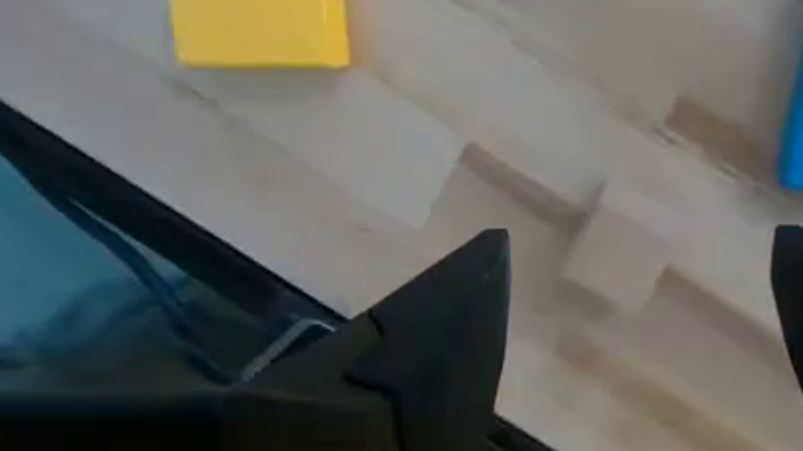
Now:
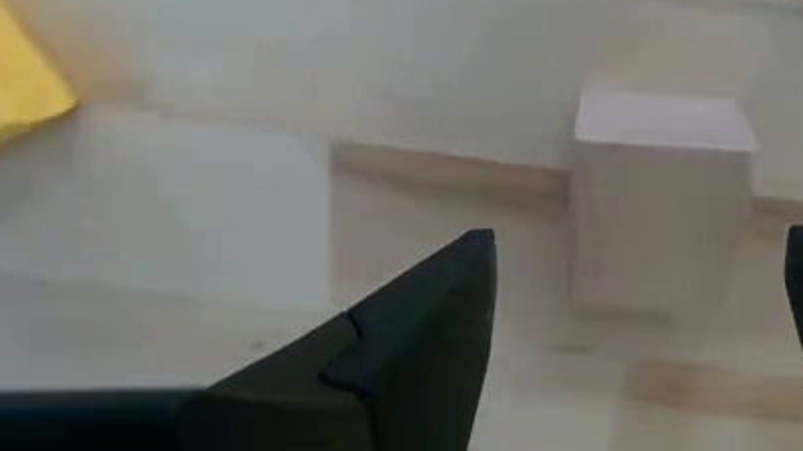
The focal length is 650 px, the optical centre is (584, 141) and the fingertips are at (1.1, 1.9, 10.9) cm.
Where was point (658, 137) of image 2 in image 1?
[635, 215]
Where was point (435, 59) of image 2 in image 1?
[544, 128]
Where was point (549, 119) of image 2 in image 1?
[586, 183]
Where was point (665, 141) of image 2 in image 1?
[638, 219]
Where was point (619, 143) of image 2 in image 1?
[616, 211]
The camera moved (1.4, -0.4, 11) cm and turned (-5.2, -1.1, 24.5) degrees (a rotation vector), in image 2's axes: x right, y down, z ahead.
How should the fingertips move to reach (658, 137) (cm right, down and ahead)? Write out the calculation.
Match in image 1: (635, 215)
Lens distortion: small, but the parallax is too slight for a reliable depth
Estimated depth ≈ 12.4 cm
Right of the camera = (x - centre x) × depth / focal length = (658 - 584) × 12.4 / 650 = 1.4 cm
Down from the camera = (y - centre y) × depth / focal length = (137 - 141) × 12.4 / 650 = -0.1 cm
Offset = (right, down, depth) - fingertips = (1.4, -0.1, 12.4) - (1.1, 1.9, 10.9) = (0.3, -2.0, 1.5) cm
Between the fingers? no
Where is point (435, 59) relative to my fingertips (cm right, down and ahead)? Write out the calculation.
Match in image 1: (544, 128)
Lens distortion: small
Without the rotation = (544, 128) rotated by (5.2, 1.1, -24.5) degrees = (542, 86)
Shift in x = 542 - 435 = 107 px
Pixels from centre = 542 - 584 = -42 px
Depth = (focal length × move right - pixels from centre × move ahead) / shift = (650 × 1.4 - (-42) × 11) / 107 = (910 - (-462)) / 107 = 1372 / 107 = 12.8 cm
Right of the camera = (x - centre x) × depth / focal length = (435 - 584) × 12.8 / 650 = -2.9 cm
Down from the camera = (y - centre y) × depth / focal length = (59 - 141) × 12.8 / 650 = -1.6 cm
Offset = (right, down, depth) - fingertips = (-2.9, -1.6, 12.8) - (1.1, 1.9, 10.9) = (-4.0, -3.5, 1.9) cm
Between the fingers? no
